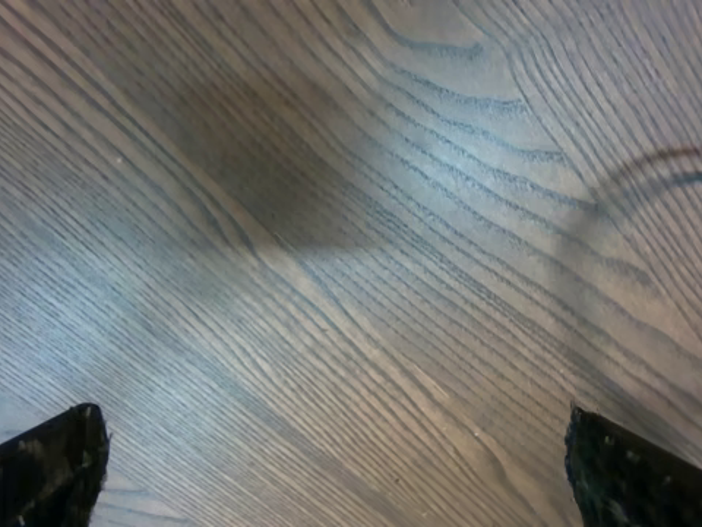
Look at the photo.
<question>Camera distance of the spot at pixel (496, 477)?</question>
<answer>Maybe 11.2 inches.</answer>
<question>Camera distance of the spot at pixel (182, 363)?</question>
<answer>Maybe 9.5 inches.</answer>
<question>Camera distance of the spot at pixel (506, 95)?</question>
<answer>Maybe 8.2 inches.</answer>
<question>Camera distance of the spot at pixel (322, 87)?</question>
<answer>Maybe 7.9 inches.</answer>
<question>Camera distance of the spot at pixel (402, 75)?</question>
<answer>Maybe 7.9 inches.</answer>
